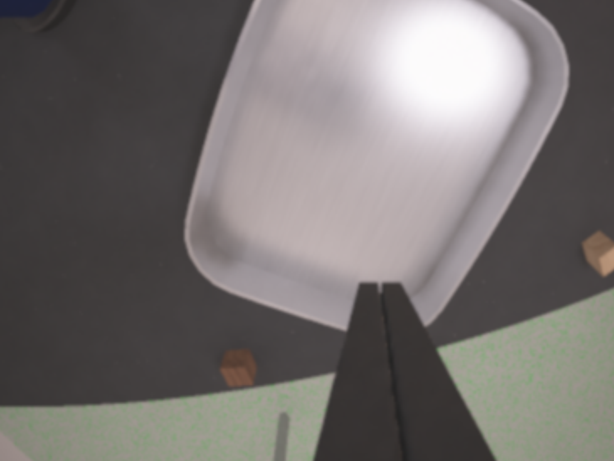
Along the camera's viewing axis, point (130, 312) is 39.1 centimeters out.
Depth-wise, of the block near (238, 367) and the tray near (369, 125), the nearer is the tray.
Along the camera's viewing axis, point (202, 172) is 26.5 centimeters out.
From the lens, point (207, 446) is about 206.7 centimeters away.
Point (406, 37) appears at a camera distance of 24.8 centimeters.
Taking depth into account, point (202, 172) and the tray near (369, 125) are 13.5 centimeters apart.
Seen from the camera, point (58, 365) lies at a depth of 46.0 centimeters.
Relative to point (244, 116), point (199, 357) is further back by 12.6 centimeters.
